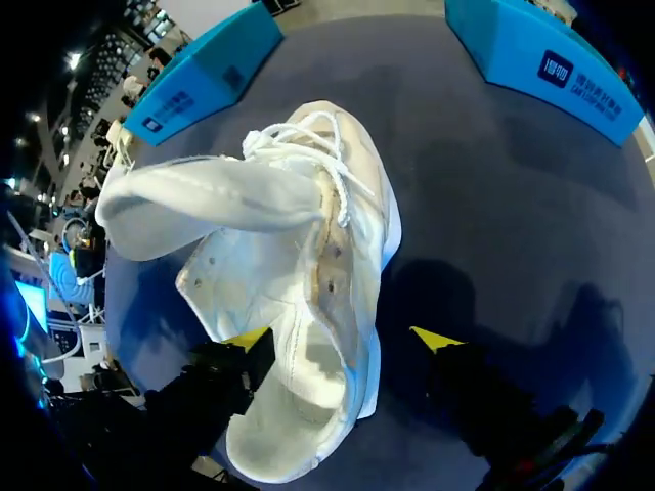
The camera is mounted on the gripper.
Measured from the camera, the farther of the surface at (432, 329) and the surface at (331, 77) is the surface at (331, 77).
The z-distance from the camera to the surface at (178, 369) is 22.3 cm.
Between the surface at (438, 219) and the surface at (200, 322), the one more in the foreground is the surface at (438, 219).
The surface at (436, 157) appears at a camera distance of 18.1 cm.
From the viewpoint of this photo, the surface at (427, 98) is 19.4 cm away.
